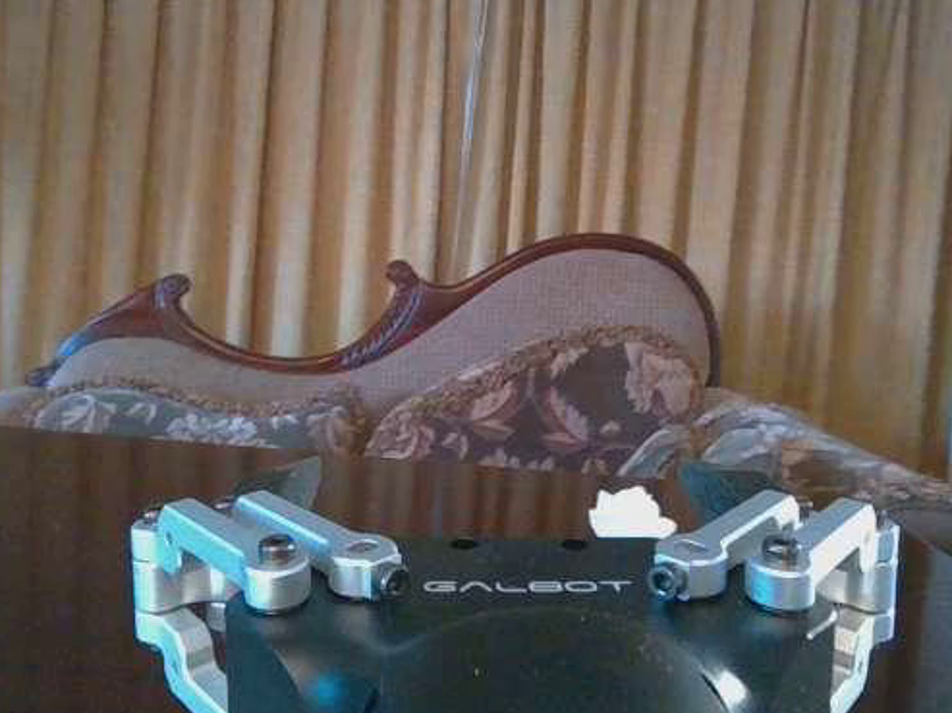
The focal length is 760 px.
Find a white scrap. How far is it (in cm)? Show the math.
Position in the image: (632, 507)
Endpoints: (589, 512), (661, 512)
Span in pixels = 661 - 589 = 72 px
Real span: about 4.7 cm
Distance = focal length * real span / span in pixels = 760 * 4.7 / 72 = 49.6 cm
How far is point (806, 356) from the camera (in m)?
2.424
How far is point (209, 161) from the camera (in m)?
2.360
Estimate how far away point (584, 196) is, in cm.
243.0
